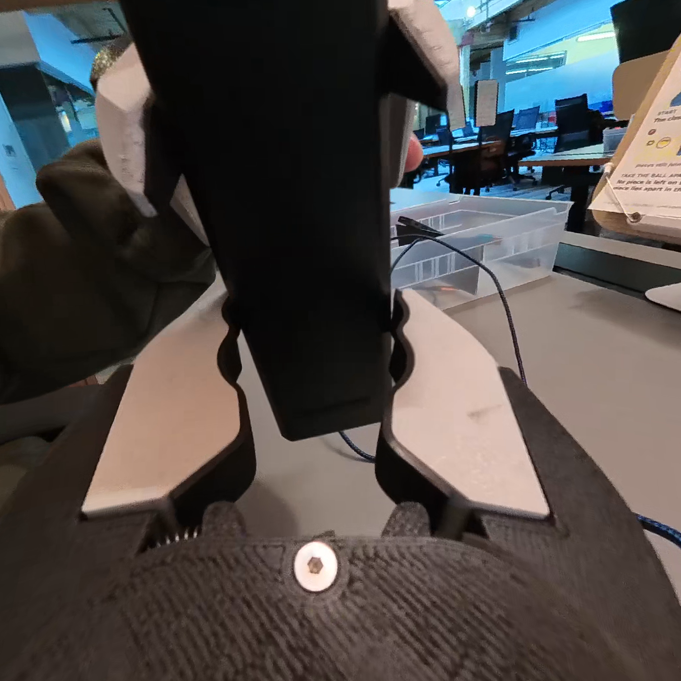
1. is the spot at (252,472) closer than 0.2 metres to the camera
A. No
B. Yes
B. Yes
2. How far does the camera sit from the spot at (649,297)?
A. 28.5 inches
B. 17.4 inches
B. 17.4 inches
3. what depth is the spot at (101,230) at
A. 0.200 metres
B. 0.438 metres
A. 0.200 metres
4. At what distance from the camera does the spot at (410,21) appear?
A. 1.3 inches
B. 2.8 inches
B. 2.8 inches
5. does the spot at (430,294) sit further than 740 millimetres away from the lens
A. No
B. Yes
A. No
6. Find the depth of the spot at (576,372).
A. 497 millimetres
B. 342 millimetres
B. 342 millimetres
